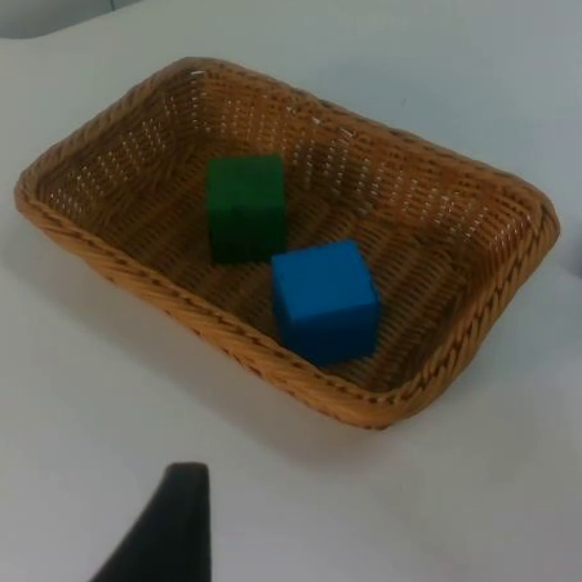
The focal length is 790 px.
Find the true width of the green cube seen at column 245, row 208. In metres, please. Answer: About 0.048 m across.
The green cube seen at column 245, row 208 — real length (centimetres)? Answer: My estimate is 6.8 cm.
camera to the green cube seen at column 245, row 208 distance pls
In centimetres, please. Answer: That's 48.1 cm.
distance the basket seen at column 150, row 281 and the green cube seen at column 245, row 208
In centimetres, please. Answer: 8.0 cm
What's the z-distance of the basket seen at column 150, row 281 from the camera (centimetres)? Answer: The basket seen at column 150, row 281 sits about 44.5 cm away.
